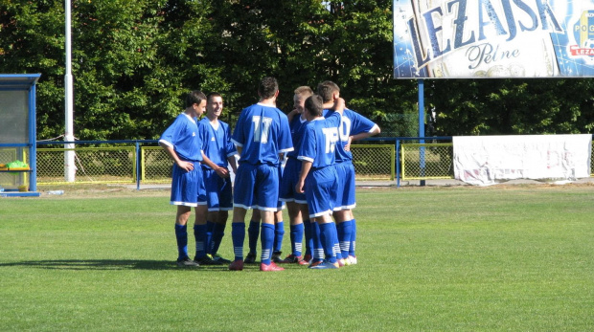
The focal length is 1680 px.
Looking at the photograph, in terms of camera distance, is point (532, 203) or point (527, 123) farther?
point (527, 123)

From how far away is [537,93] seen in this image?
61.6m

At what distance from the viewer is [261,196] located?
54.5 ft

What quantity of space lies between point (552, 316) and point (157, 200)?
1082 inches

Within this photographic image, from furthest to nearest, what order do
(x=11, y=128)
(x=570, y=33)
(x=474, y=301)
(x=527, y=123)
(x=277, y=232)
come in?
(x=527, y=123)
(x=570, y=33)
(x=11, y=128)
(x=277, y=232)
(x=474, y=301)

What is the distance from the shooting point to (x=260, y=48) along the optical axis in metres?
62.0

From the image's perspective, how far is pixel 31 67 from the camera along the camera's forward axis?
189ft

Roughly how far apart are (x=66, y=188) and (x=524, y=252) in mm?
29192

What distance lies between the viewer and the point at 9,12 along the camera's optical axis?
5919 cm

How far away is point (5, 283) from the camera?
15.1 m

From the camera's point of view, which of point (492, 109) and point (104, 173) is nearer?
point (104, 173)

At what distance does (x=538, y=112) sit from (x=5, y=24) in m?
19.5

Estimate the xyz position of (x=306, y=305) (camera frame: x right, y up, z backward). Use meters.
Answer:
(0.07, -1.06, -12.76)

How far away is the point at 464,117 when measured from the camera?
61031mm

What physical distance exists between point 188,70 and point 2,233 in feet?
118

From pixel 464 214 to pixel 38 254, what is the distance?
1245cm

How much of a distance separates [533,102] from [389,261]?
144ft

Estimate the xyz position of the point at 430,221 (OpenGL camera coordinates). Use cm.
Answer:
(224, -93, -2823)

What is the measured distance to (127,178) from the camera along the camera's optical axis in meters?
48.7

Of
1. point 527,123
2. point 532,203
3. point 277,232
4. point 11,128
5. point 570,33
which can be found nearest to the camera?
point 277,232

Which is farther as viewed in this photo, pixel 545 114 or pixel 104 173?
pixel 545 114

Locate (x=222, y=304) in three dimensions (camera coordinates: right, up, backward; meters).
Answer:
(-0.57, -1.07, -12.92)

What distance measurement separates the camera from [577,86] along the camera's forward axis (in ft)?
199
